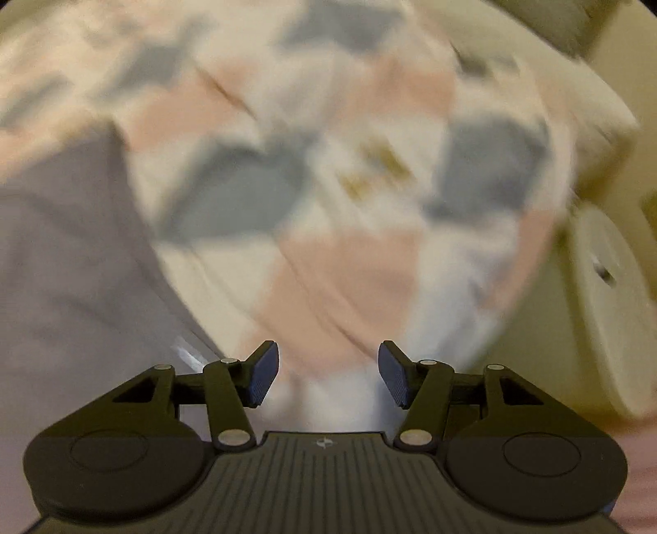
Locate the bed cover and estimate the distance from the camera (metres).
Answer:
(349, 267), 0.238 metres

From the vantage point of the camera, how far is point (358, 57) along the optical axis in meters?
0.281

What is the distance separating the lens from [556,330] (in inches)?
14.94

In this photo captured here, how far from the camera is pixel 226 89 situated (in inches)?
10.59

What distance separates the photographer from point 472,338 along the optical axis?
0.902ft

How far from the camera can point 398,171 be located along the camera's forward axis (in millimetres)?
257

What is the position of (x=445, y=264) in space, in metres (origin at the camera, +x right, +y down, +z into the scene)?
(0.101, -0.013, 0.251)

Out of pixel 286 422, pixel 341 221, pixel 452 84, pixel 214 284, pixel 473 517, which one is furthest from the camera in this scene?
pixel 452 84

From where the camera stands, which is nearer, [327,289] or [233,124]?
[327,289]

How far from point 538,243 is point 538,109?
15.8cm

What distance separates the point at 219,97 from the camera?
271 millimetres

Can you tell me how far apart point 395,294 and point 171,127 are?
28.0cm

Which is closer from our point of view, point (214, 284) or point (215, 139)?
point (214, 284)

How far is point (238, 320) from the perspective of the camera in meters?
0.219

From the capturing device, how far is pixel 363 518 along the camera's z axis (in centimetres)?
3.7

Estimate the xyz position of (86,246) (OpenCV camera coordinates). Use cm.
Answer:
(-20.7, -2.8, 20.4)

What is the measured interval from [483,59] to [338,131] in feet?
0.925

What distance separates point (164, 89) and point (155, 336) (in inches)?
11.87
